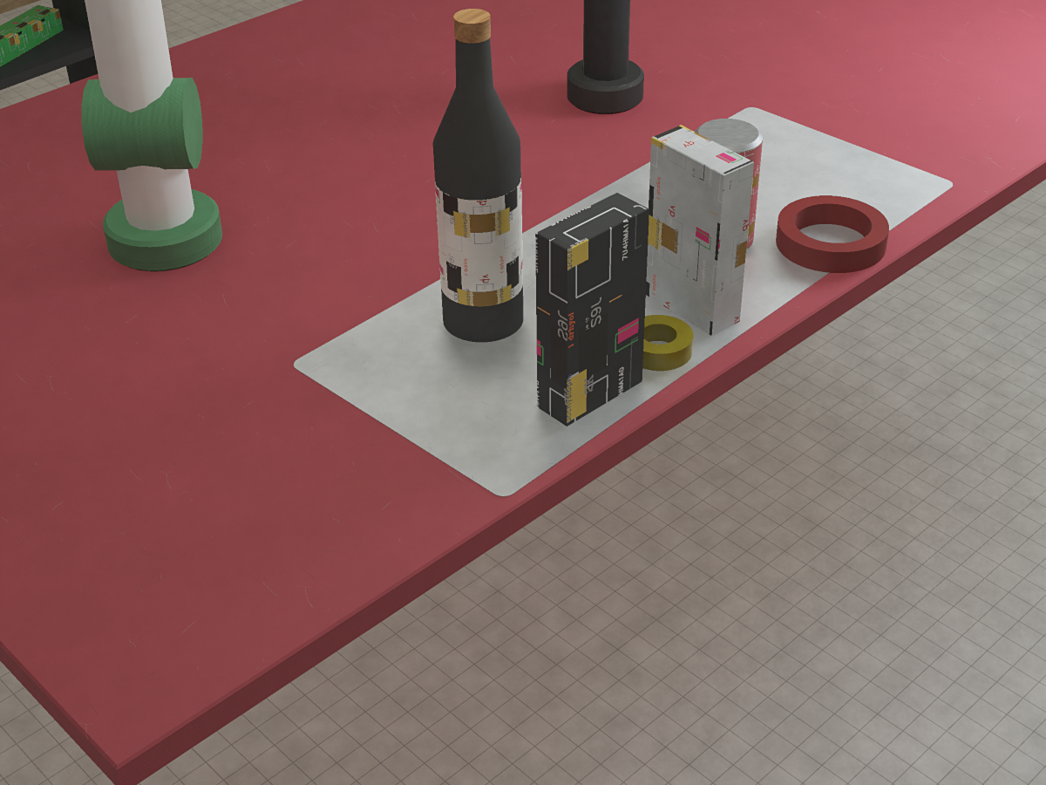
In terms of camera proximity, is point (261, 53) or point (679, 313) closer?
point (679, 313)

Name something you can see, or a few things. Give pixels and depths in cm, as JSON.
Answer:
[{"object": "box", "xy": [590, 307], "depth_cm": 122.6}]

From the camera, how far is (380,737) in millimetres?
2158

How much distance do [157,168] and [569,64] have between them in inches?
23.94

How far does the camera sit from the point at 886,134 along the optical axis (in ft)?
5.549

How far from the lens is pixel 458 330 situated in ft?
4.527

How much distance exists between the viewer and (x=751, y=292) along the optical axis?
143.9 centimetres

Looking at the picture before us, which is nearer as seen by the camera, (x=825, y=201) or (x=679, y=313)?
(x=679, y=313)

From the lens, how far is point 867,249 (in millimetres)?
1455

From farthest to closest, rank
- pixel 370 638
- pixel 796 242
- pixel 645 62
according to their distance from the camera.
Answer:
pixel 370 638 → pixel 645 62 → pixel 796 242

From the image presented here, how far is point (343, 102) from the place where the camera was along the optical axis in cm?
177.5

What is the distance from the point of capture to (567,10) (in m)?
1.978

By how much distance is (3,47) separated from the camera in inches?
96.31

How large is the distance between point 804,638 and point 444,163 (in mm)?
1271

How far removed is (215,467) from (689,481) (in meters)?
1.460

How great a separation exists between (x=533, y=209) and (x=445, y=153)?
30.6 centimetres

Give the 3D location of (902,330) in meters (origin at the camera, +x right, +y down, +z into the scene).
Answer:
(0.747, -0.123, 2.946)

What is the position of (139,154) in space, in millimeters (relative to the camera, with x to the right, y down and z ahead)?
(-364, -225, 1421)
